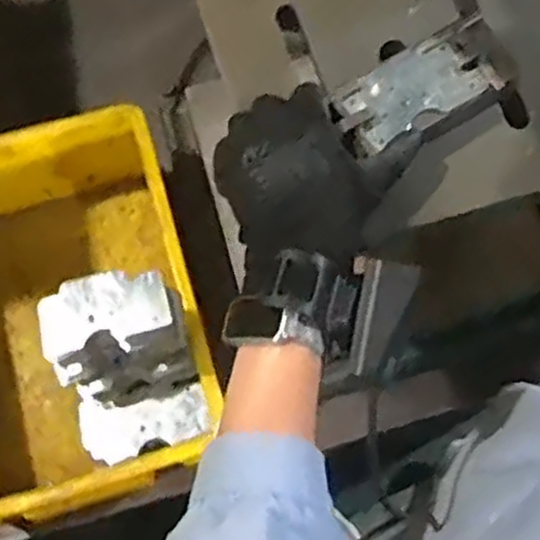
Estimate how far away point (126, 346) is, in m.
0.571
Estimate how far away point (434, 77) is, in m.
0.493
